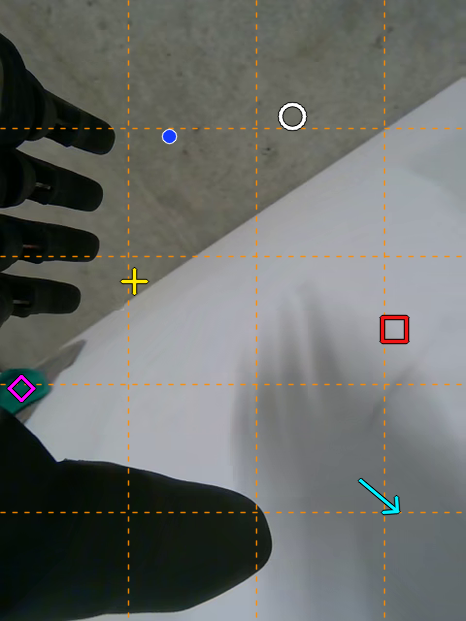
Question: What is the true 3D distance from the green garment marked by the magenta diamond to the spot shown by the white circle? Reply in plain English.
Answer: Straight line: 23.6 inches.

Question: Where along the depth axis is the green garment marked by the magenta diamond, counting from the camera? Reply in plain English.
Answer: 23.9 inches from the camera.

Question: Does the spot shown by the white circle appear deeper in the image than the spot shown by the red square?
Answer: Yes.

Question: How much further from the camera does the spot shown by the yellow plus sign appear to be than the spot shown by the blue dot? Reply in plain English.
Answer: Around 5.6 inches, I think.

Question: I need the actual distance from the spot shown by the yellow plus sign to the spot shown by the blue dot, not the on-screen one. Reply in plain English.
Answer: About 11.0 inches.

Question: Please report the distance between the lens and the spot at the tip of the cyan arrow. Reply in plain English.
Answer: It's roughly 5.9 inches from the lens.

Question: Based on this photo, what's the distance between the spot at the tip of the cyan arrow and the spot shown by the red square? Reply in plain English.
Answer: I'd say 4.3 inches.

